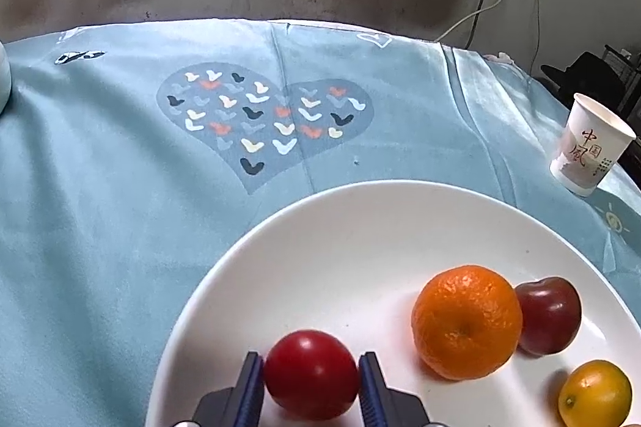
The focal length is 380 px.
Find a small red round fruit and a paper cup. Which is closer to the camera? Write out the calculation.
Small red round fruit: at (308, 370), depth ≈ 11.4 cm
Paper cup: at (593, 138), depth ≈ 24.7 cm
Compare the depths: 11.4 < 24.7
Closer: small red round fruit
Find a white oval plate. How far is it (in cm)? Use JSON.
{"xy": [342, 262], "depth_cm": 16.8}
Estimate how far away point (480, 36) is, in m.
0.850
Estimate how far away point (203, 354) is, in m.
0.118
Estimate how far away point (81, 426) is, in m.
0.115
